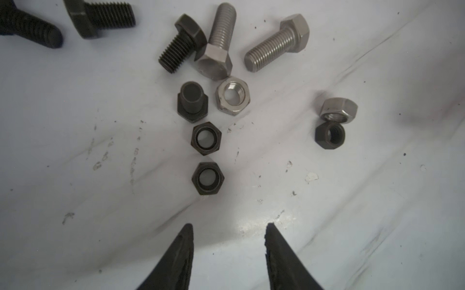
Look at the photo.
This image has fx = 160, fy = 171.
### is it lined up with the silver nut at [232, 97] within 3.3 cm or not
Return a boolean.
false

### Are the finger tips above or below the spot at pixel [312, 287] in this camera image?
above

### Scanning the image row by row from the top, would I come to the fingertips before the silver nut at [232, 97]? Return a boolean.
false

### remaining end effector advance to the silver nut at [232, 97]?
roughly 0.070 m

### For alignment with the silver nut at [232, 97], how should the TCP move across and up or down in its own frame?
right by 0.004 m / up by 0.058 m

